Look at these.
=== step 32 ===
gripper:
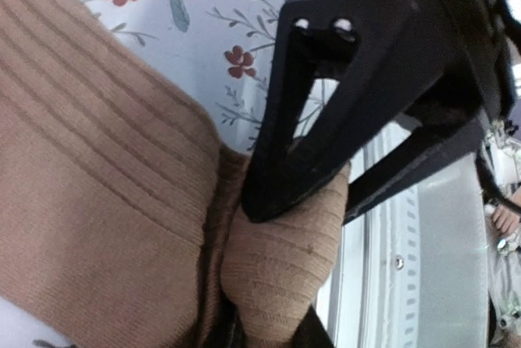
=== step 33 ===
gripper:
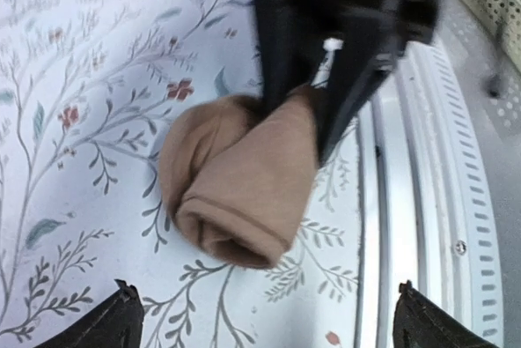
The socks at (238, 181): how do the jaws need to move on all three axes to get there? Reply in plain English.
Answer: Your fingertips get to the socks at (238, 181) if you move the hand 0.011 m to the left, 0.030 m up and 0.035 m forward.
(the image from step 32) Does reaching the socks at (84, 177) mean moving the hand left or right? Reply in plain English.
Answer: Compared with the jaws, the socks at (84, 177) is off to the left.
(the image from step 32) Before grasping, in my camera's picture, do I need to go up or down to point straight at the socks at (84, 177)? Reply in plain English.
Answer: Going by the hand-eye camera, the hand must shift toward the socks at (84, 177) up.
